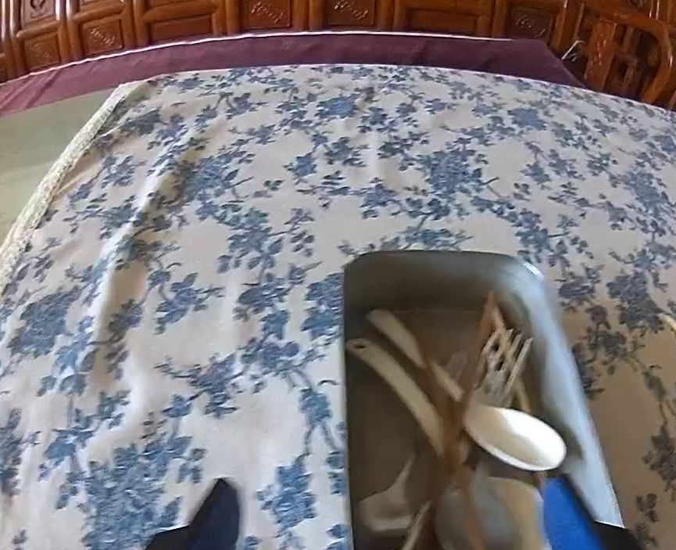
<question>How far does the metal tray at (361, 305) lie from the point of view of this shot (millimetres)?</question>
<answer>302 millimeters</answer>
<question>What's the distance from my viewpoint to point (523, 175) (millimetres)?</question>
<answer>455 millimeters</answer>
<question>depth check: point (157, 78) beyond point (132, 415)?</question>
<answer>Yes</answer>
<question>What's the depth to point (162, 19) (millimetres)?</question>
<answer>1155 millimeters</answer>
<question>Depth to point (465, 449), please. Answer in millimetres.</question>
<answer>231 millimeters</answer>
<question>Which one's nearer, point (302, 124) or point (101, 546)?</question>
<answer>Point (101, 546)</answer>
